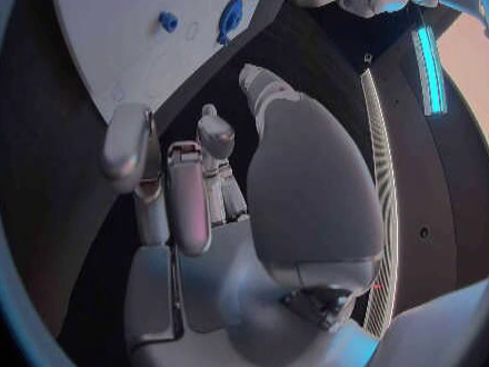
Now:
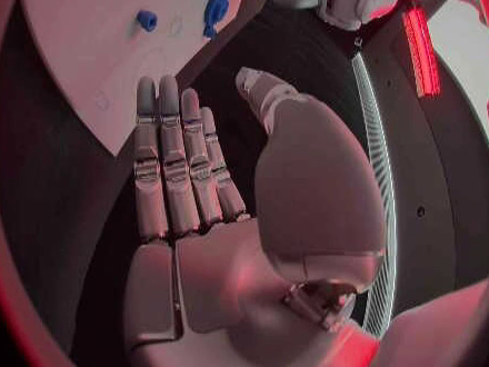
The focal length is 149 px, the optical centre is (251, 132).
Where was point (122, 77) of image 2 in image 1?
[140, 71]
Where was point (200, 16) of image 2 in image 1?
[215, 23]
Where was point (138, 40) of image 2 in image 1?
[157, 39]
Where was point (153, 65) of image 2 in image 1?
[169, 64]
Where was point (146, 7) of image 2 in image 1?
[167, 9]
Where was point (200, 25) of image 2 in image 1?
[215, 31]
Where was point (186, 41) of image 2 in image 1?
[200, 46]
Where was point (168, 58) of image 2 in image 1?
[183, 59]
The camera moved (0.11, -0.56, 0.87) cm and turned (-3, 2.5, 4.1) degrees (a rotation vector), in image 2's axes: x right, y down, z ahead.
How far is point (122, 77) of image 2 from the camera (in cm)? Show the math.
Same point in image 1: (140, 71)
Lens distortion: too large to triangulate
Depth ≈ 11.4 cm
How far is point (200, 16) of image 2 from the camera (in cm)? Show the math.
Same point in image 1: (215, 23)
Lens distortion: too large to triangulate
Depth ≈ 20.8 cm
